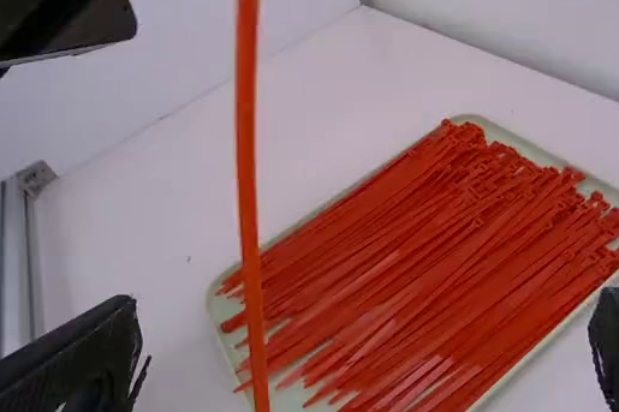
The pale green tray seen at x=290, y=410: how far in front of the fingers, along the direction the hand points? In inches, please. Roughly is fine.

7 inches

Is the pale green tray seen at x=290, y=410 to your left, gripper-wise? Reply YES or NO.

YES

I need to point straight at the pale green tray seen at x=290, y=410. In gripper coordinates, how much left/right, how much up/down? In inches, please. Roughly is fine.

left 2 inches / down 11 inches

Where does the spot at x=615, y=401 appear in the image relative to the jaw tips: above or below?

below

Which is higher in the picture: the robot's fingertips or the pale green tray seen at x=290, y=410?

the robot's fingertips

